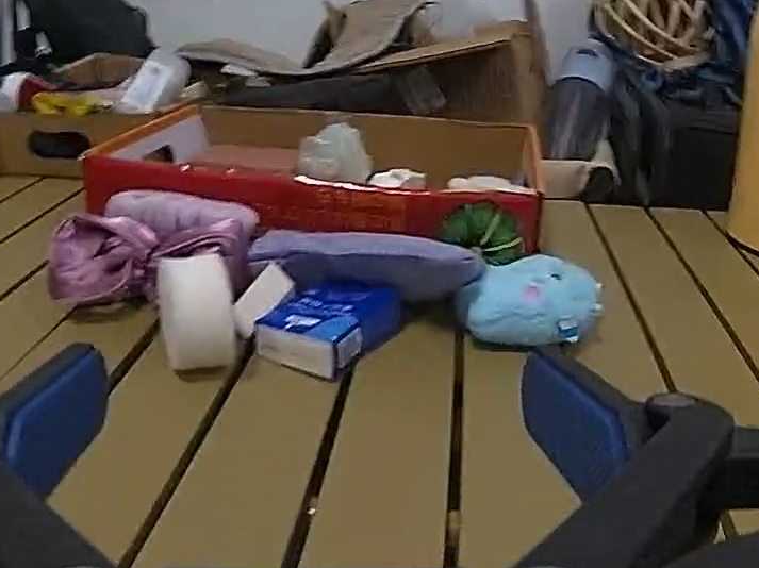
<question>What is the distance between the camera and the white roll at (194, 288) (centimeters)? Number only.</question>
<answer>39.2</answer>
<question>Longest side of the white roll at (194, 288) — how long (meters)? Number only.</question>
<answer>0.058</answer>
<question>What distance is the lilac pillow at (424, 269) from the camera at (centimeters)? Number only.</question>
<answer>45.0</answer>
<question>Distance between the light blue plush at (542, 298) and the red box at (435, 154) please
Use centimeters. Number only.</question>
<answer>31.0</answer>
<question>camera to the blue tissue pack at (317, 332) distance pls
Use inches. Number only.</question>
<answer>16.1</answer>
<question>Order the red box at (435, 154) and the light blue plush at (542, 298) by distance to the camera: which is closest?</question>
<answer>light blue plush</answer>
